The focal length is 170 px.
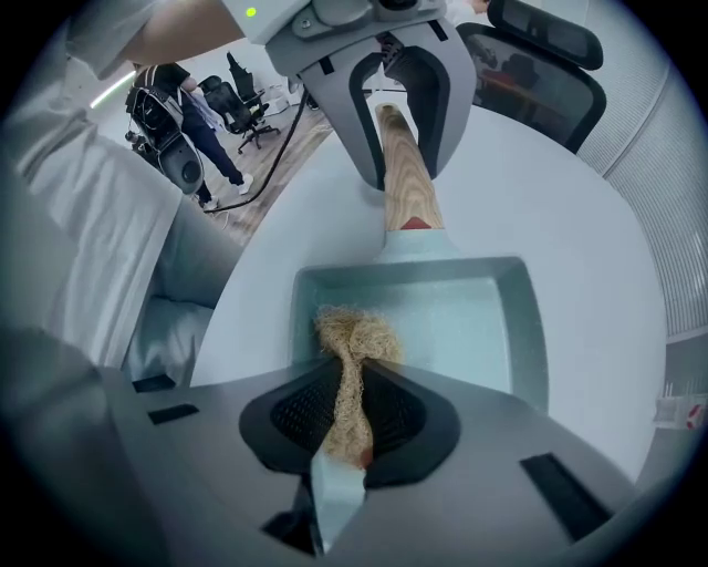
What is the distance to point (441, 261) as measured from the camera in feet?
0.33

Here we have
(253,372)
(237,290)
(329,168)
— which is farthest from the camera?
(329,168)

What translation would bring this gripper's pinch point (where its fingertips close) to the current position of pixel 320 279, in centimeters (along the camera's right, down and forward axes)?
(-1.7, -5.4, 1.0)

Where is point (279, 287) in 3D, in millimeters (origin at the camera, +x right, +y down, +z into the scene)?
(-71, 6, 150)

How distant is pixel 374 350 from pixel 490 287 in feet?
0.35

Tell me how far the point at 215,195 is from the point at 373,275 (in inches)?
87.95

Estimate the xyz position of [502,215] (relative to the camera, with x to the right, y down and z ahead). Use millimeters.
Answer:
(159, -70, 139)

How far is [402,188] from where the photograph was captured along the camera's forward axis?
0.341 ft

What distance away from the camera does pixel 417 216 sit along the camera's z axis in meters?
0.10

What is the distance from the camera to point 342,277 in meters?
0.12

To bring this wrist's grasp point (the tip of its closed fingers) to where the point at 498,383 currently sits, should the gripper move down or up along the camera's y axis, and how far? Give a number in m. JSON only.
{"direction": "down", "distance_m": 0.025}

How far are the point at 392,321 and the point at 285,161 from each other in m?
1.75

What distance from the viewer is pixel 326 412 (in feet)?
0.28

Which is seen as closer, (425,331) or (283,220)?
(425,331)

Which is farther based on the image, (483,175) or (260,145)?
(260,145)

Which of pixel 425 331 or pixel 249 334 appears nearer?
pixel 425 331

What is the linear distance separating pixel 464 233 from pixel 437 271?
0.07 meters

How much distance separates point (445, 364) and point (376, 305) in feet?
0.22

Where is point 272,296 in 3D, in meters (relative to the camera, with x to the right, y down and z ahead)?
(-0.077, 0.014, 0.148)

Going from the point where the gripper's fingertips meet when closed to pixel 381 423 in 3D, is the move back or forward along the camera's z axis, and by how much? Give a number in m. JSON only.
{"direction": "back", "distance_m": 0.028}

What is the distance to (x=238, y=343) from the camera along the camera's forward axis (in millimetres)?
136

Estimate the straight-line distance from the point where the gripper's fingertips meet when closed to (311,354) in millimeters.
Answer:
30

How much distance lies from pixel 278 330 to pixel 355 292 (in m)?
0.07

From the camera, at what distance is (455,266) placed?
0.10 m

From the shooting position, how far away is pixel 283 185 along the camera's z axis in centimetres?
116.0

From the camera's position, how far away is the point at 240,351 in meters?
0.13

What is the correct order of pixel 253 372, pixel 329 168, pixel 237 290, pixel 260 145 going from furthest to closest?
pixel 260 145, pixel 329 168, pixel 237 290, pixel 253 372
